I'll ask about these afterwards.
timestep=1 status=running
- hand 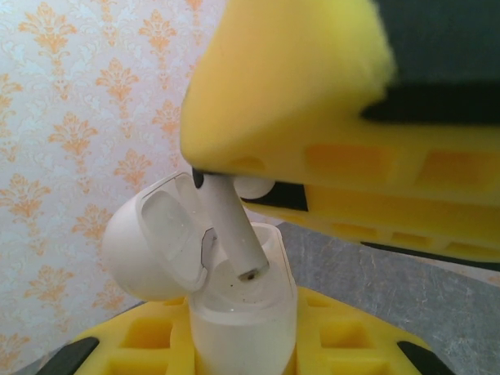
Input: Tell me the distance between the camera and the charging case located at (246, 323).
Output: It's about 5.3 centimeters away.
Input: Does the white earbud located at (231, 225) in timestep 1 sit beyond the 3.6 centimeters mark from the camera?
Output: yes
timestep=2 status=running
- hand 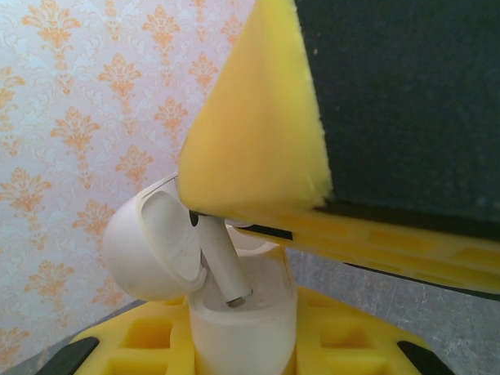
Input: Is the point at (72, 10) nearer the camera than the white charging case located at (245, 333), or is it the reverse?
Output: I'd say the white charging case located at (245, 333).
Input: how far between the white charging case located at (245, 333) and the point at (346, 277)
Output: About 54.8 centimeters apart.
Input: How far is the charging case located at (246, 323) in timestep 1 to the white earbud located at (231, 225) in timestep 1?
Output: approx 1.7 centimeters
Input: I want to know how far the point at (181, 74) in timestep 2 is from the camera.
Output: Depth: 49.4 centimeters.
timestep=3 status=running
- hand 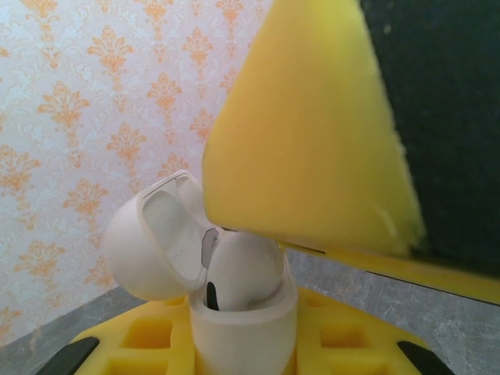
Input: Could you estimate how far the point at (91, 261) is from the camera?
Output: 46.2 centimeters from the camera.
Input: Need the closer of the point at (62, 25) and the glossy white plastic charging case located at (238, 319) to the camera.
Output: The glossy white plastic charging case located at (238, 319) is in front.
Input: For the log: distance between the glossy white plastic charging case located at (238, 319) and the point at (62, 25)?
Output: About 43.1 centimeters, straight-line.
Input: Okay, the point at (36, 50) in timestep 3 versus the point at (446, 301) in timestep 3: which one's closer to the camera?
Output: The point at (36, 50) in timestep 3 is in front.
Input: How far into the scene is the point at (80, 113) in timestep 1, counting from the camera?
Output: It's roughly 40.4 centimeters from the lens.
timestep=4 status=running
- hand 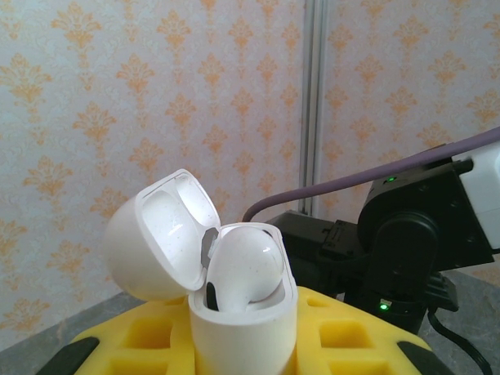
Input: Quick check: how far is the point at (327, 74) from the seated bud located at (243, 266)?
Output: About 73.6 centimeters, straight-line.
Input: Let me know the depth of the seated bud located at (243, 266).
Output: Around 6.0 centimeters.
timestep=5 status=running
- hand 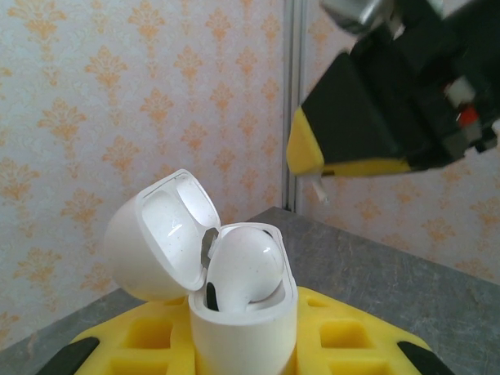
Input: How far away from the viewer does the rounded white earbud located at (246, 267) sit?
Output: Depth: 6.1 centimeters.
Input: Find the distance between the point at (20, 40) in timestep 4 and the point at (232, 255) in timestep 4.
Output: I get 44.1 centimeters.
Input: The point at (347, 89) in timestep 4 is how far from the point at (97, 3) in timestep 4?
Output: My estimate is 50.3 centimeters.
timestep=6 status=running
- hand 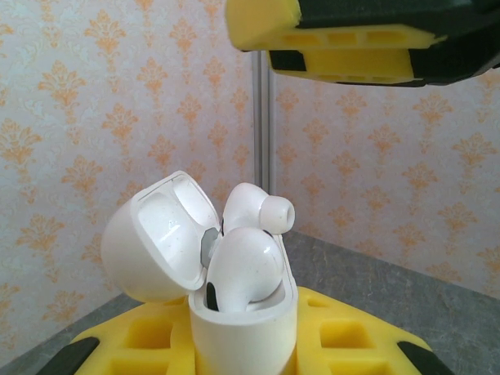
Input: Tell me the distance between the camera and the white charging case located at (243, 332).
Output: Estimated at 5.9 centimeters.
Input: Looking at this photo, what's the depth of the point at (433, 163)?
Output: The point at (433, 163) sits about 57.2 centimeters away.
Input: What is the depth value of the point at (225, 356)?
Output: That's 6.0 centimeters.
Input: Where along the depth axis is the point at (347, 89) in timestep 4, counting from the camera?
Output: Close to 69.9 centimeters.
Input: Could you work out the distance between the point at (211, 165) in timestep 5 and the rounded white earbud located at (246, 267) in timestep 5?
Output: Around 57.5 centimeters, point to point.
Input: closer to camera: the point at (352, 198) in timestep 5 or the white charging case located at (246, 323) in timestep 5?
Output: Closer: the white charging case located at (246, 323) in timestep 5
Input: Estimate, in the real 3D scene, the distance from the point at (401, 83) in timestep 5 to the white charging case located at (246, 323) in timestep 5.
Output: Approximately 13.7 centimeters.
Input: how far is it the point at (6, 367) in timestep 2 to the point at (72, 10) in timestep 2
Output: I get 45.0 centimeters.
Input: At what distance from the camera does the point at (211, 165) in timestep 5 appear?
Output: Estimated at 62.8 centimeters.
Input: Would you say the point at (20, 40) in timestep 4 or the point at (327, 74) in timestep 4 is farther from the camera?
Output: The point at (327, 74) in timestep 4 is further away.
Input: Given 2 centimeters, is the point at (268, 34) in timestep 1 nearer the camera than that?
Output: no
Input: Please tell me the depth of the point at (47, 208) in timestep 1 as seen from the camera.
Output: About 39.7 centimeters.
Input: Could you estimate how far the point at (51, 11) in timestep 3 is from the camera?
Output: Approximately 35.2 centimeters.
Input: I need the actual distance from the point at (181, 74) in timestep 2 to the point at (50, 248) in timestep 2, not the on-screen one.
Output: I'd say 30.9 centimeters.
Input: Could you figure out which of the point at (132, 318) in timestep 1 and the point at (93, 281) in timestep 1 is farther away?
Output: The farther one is the point at (93, 281) in timestep 1.
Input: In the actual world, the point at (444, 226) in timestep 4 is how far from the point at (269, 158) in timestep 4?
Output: approx 55.9 centimeters
